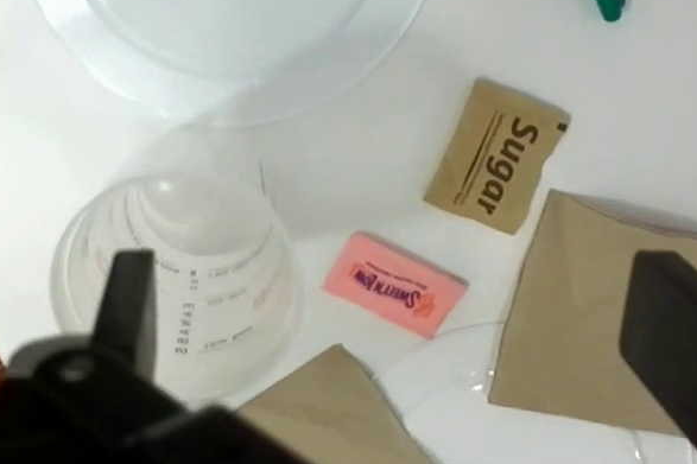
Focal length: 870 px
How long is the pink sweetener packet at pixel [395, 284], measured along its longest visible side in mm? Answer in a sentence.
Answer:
The length of the pink sweetener packet at pixel [395, 284] is about 62 millimeters.
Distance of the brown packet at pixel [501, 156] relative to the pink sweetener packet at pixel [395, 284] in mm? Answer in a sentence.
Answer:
The direct distance between the pink sweetener packet at pixel [395, 284] and the brown packet at pixel [501, 156] works out to 80 millimeters.
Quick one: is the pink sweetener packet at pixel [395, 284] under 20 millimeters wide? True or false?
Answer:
False
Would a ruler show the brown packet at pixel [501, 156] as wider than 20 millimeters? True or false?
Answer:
True
